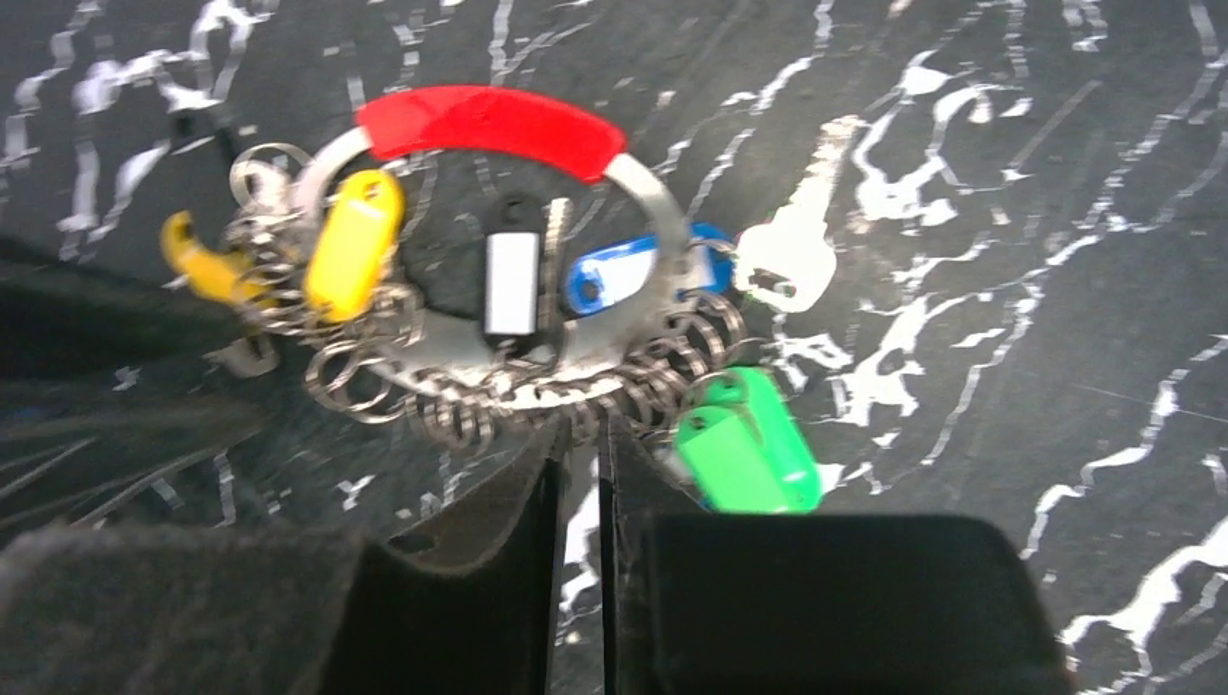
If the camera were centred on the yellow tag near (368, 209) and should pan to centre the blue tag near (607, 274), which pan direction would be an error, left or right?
left
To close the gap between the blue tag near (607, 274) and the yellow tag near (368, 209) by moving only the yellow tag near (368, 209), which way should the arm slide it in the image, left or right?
right
